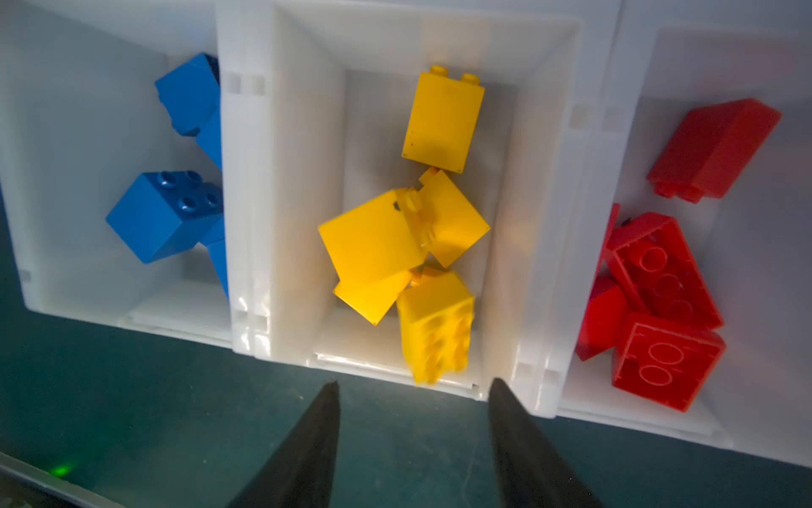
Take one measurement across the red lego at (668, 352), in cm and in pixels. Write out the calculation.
Physical size ≈ 4.2 cm
Edge pixels: (651, 400), (679, 324)
Size in pixels = √((679 - 651)² + (400 - 324)²) = 81 px
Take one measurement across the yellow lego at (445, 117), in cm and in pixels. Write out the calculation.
Physical size ≈ 3.2 cm
Edge pixels: (412, 109), (475, 126)
Size in pixels = √((475 - 412)² + (126 - 109)²) = 65 px
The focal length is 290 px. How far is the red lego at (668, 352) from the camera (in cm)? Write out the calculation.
Distance from the camera = focal length × physical size / size in pixels = 290 × 4.2 / 81 = 15.0 cm
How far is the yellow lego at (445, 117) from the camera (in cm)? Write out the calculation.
Distance from the camera = focal length × physical size / size in pixels = 290 × 3.2 / 65 = 14.3 cm
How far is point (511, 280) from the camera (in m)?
0.128
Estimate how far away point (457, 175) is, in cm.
17.5
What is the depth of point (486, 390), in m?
0.145
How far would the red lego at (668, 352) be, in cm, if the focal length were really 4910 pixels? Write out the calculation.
Distance from the camera = focal length × physical size / size in pixels = 4910 × 4.2 / 81 = 254.6 cm
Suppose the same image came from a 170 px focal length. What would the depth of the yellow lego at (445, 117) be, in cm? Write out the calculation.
Distance from the camera = focal length × physical size / size in pixels = 170 × 3.2 / 65 = 8.4 cm
